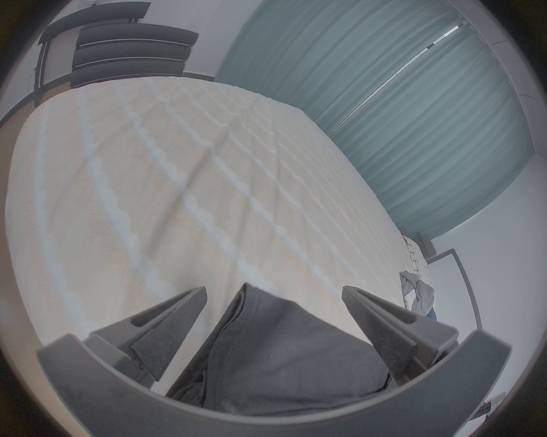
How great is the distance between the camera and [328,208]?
0.348 m

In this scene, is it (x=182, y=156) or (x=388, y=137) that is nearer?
(x=182, y=156)

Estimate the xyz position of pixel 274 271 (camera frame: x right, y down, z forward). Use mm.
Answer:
(3, 65, 176)

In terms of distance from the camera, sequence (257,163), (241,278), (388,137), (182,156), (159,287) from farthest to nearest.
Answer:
1. (388,137)
2. (257,163)
3. (182,156)
4. (241,278)
5. (159,287)

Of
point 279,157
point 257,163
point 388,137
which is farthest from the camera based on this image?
point 388,137

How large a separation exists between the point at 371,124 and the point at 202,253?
5.430 ft

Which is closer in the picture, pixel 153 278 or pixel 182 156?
pixel 153 278

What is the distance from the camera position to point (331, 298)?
20.9cm

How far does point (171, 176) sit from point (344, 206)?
43.4 cm

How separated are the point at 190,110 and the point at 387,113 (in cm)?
159.5

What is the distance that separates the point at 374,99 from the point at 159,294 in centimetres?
176.4

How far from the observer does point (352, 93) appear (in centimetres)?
101.5

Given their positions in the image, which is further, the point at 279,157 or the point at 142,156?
the point at 279,157

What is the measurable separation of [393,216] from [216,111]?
6.281 feet

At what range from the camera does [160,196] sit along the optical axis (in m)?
0.132

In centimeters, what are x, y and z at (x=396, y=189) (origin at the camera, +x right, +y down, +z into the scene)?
(130.3, -30.5, 124.8)

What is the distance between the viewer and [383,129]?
104.5 cm

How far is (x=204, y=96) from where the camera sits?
292 mm

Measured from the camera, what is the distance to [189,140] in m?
0.195

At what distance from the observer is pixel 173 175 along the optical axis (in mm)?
152

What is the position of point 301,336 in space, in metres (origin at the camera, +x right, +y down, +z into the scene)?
(0.033, 0.136, 0.140)

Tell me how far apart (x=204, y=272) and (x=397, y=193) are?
1.825 metres

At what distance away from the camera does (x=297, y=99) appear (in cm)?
130.0
